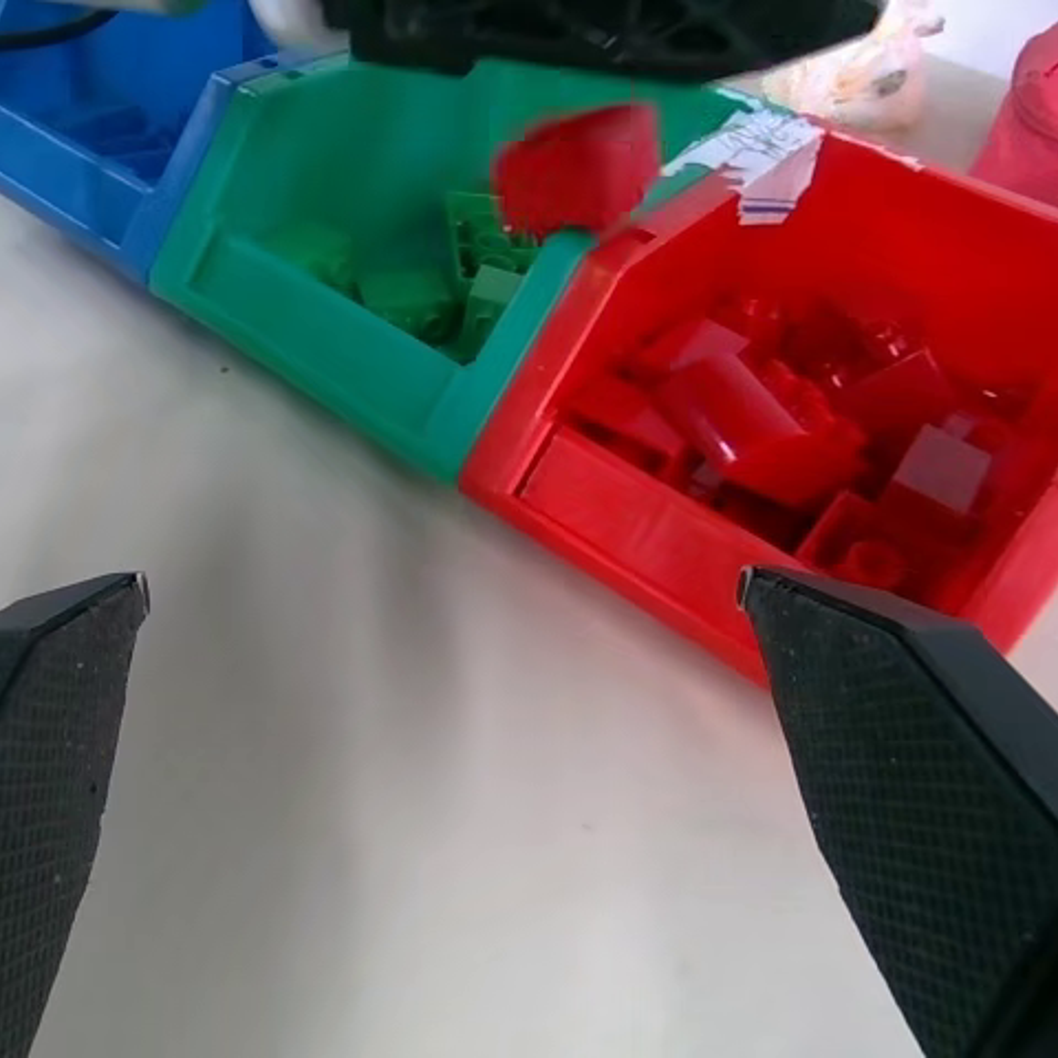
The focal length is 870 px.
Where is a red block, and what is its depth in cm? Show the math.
Location: (578, 166)
Opposite edges: (495, 189), (658, 162)
Size in the image = sqrt((658 - 495)**2 + (189 - 162)**2) = 165 px
Real size ~ 4.0 cm
Depth = focal length * real size / size in the image = 870 * 4.0 / 165 = 21.1 cm
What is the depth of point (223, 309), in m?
0.26
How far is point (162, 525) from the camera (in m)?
0.24
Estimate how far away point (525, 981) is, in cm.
16.5
